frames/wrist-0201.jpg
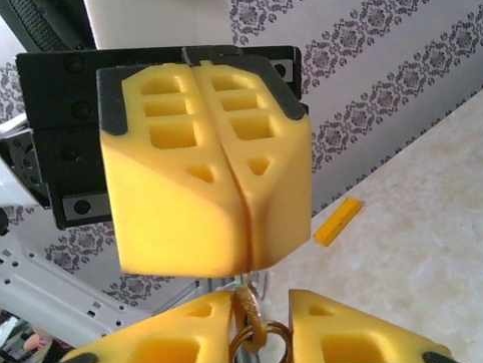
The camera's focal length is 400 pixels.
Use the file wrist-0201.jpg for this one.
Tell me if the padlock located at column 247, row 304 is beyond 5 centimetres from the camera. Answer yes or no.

yes

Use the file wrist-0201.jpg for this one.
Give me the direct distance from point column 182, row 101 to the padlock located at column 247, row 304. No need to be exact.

5 centimetres

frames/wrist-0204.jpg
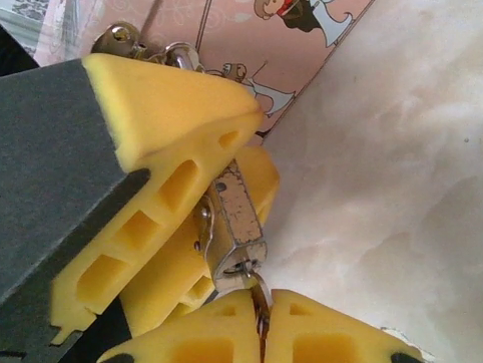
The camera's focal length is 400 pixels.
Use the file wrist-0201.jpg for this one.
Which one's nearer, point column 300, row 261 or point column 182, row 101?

point column 182, row 101

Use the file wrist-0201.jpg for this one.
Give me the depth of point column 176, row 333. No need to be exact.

7 centimetres

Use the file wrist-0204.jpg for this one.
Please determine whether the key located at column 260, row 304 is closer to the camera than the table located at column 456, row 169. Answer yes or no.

yes

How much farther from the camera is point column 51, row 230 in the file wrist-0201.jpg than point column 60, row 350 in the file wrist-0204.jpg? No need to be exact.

64 centimetres

